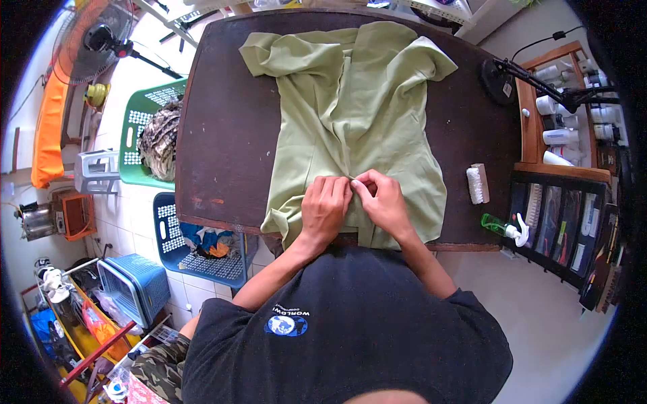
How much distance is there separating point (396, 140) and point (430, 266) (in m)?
0.269

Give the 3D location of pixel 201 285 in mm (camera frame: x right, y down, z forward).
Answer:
(-830, 620, 1232)

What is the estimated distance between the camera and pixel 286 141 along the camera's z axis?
41.1 cm

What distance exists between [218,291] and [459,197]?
1.456 meters

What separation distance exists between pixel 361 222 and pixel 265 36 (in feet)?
1.574

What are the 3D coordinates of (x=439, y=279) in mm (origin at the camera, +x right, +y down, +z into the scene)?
(245, 161, 340)

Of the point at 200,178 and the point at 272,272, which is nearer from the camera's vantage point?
the point at 272,272

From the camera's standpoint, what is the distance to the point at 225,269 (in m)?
0.955

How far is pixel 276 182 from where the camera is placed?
426 mm

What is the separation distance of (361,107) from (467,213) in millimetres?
369

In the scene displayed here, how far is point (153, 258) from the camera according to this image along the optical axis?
122.0 centimetres

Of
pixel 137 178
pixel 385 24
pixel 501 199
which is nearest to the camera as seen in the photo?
pixel 385 24

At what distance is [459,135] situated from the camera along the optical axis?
38.9cm

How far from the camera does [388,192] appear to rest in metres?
0.349

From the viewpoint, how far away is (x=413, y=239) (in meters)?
0.342

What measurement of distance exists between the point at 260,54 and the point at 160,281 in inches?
63.38

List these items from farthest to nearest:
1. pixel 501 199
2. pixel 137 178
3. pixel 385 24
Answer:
pixel 137 178
pixel 501 199
pixel 385 24

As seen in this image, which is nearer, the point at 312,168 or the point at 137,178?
the point at 312,168

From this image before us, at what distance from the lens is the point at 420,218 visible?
1.398 ft

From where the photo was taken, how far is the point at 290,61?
1.206ft

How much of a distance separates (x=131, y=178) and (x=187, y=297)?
107.1 centimetres

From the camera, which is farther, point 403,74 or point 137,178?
point 137,178

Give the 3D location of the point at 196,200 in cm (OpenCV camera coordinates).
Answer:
(-30.5, 0.2, 46.3)
